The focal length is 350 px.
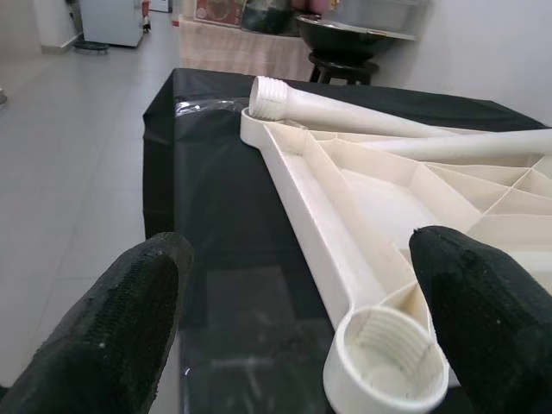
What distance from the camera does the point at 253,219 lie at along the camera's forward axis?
0.309 m

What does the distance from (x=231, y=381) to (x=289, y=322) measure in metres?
0.053

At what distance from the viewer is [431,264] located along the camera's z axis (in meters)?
0.088

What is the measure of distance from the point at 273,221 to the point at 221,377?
151mm

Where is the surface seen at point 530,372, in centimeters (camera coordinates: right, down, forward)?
(4.4, 2.7, 6.0)

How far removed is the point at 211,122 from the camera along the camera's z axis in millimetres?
464

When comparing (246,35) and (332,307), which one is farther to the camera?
(246,35)

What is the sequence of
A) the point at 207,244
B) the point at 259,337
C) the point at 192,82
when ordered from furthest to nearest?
the point at 192,82 > the point at 207,244 > the point at 259,337

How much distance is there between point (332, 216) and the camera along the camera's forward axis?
30.8cm

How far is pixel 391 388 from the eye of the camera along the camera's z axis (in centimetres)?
17.6

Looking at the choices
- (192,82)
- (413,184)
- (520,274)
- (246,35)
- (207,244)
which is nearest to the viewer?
(520,274)

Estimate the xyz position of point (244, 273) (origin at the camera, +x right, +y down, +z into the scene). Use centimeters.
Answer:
(-2.2, 4.5, 25.2)

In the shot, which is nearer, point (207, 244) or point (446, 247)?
point (446, 247)

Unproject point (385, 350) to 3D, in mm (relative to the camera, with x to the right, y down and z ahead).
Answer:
(59, 75, 188)

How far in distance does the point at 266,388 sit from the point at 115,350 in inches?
5.79

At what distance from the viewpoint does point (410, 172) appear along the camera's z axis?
394mm

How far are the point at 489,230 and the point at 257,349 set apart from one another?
0.242 meters

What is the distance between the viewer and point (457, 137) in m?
0.447

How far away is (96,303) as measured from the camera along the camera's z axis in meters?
0.065

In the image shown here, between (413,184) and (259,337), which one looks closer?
(259,337)

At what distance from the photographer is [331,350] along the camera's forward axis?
18.6 centimetres

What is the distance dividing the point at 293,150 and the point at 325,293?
22.5 centimetres

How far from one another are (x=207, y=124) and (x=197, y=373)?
0.337 metres
